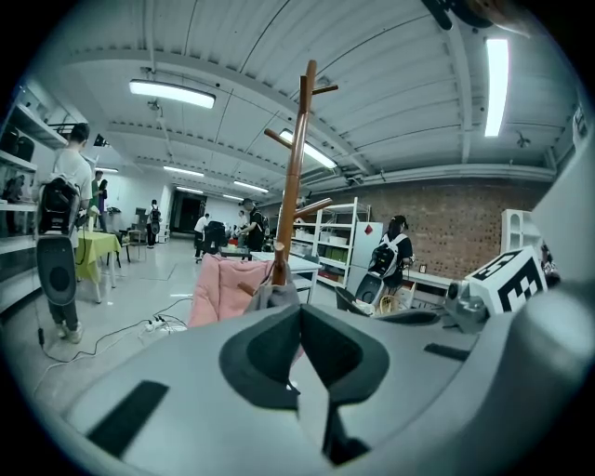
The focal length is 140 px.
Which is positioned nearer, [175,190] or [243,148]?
[243,148]

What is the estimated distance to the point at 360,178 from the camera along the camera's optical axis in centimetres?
278.3

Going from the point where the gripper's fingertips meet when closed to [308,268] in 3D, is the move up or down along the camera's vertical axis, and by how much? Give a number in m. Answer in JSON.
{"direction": "down", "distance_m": 0.267}

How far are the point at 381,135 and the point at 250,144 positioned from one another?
7.981 feet

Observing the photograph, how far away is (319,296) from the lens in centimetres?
235.5

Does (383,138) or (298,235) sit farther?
(298,235)

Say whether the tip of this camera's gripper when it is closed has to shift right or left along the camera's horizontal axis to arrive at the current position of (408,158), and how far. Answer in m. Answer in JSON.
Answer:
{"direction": "right", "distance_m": 2.090}

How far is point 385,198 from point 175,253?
5.287m

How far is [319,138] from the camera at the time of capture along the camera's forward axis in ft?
7.007

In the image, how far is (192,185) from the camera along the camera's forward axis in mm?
3807

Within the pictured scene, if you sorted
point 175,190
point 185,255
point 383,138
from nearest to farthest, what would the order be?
point 383,138
point 185,255
point 175,190

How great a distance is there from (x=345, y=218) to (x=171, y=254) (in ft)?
14.940

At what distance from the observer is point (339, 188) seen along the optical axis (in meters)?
3.466

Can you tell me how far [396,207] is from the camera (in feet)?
8.000

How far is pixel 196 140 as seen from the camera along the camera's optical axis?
214.6cm

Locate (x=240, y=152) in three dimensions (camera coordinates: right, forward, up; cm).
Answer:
(-130.7, 274.8, 189.5)

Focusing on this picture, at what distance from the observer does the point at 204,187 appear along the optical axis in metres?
3.960

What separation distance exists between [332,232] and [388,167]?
6.384 feet

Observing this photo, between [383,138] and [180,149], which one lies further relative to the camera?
[180,149]

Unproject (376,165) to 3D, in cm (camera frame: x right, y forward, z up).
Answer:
(165.1, 259.0, 154.5)

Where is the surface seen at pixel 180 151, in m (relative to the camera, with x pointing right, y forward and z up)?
(-2.788, 2.436, 2.046)

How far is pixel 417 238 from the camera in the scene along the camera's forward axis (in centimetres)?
211.0

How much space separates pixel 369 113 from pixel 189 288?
3639mm

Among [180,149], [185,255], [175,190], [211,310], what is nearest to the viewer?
[211,310]

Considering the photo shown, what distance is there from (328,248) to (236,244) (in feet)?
6.305

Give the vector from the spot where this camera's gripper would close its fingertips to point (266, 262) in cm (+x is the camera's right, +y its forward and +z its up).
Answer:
(-27.0, 100.6, -15.3)

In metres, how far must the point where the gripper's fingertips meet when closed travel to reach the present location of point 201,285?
0.907
